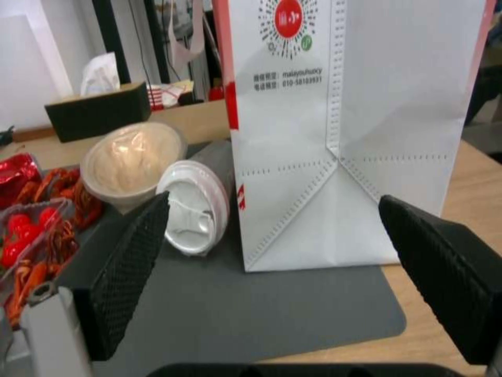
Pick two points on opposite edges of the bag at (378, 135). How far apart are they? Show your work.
Actual span ≈ 19.5 cm
Edge pixels: (231, 135), (460, 135)
Span in pixels = 460 − 231 = 229 px
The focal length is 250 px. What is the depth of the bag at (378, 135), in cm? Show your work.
Depth = focal length × actual span ÷ span in pixels = 250 × 19.5 ÷ 229 = 21.3 cm
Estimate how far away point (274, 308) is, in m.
0.25
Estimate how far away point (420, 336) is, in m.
0.22
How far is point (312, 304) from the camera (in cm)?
25.3
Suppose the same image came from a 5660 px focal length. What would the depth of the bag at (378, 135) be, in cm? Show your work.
Depth = focal length × actual span ÷ span in pixels = 5660 × 19.5 ÷ 229 = 482.0 cm
